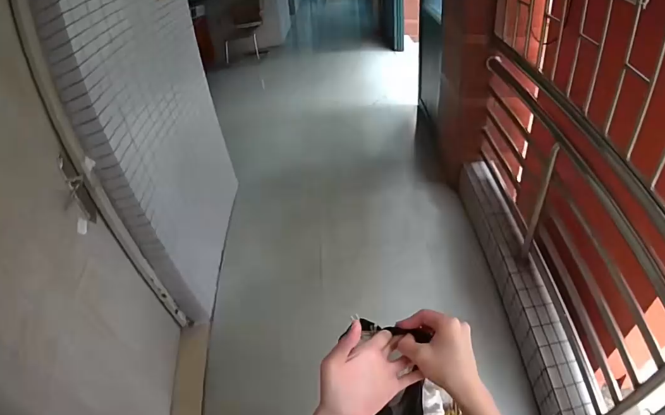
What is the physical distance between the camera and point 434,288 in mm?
1987

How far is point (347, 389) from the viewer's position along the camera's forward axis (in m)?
0.362

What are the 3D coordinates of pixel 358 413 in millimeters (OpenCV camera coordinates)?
(21, 212, 363)

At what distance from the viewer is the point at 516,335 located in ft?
5.055

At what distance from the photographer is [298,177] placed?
8.193 ft

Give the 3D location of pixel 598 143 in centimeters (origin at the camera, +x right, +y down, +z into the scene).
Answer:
(80.8, -23.7, 100.2)

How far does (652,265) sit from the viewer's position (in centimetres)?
78.5

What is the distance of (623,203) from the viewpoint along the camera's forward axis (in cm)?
91.7

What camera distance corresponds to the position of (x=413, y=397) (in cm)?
45.0

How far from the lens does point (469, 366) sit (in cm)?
36.7

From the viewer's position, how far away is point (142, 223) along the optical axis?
1436 mm
